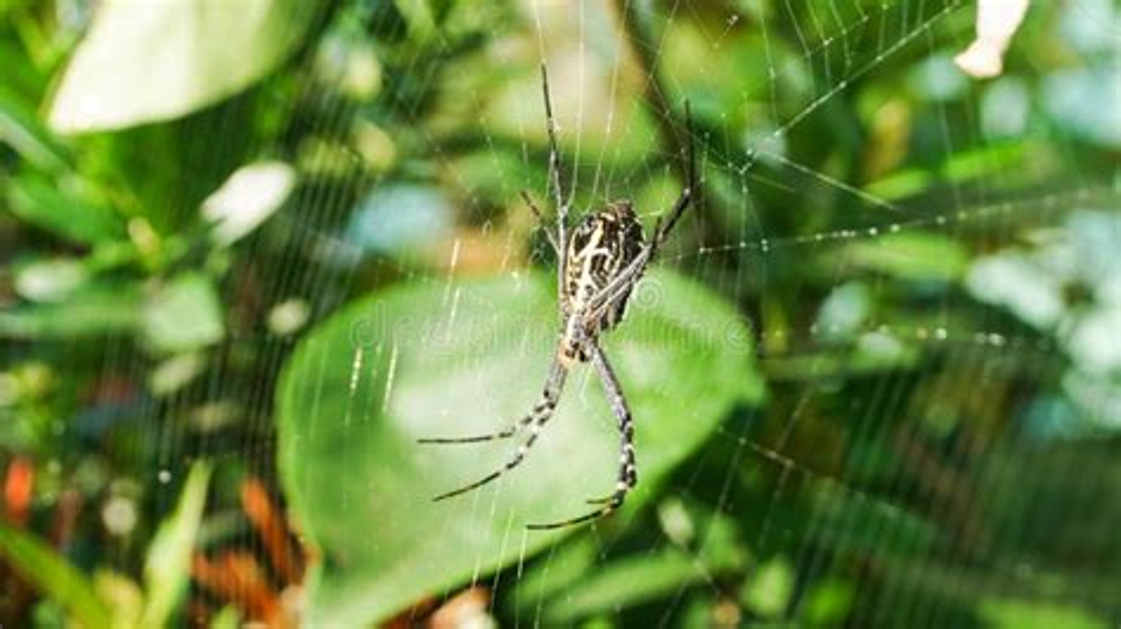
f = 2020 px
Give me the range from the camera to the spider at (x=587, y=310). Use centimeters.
24.8 centimeters.
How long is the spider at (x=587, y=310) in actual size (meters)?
0.054 meters.
